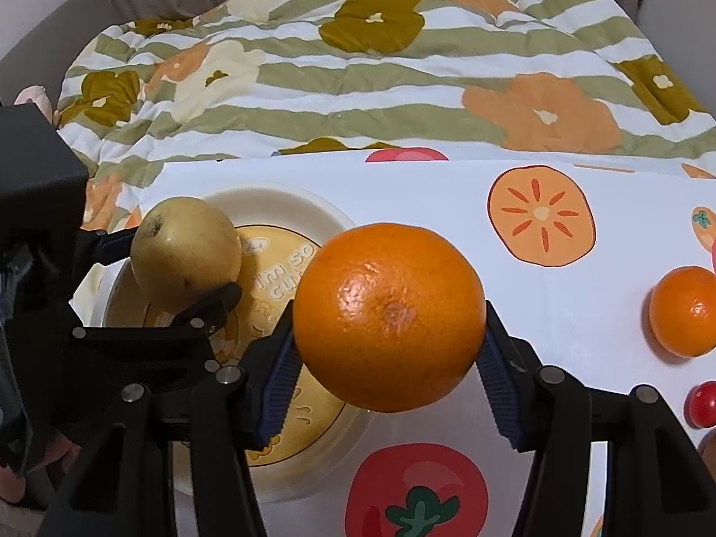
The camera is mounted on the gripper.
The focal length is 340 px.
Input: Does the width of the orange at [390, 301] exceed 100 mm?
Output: no
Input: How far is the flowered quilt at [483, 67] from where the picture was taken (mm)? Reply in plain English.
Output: The flowered quilt at [483, 67] is at a depth of 586 mm.
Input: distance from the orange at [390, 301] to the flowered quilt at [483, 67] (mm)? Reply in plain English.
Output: The flowered quilt at [483, 67] lies at a distance from the orange at [390, 301] of about 619 mm.
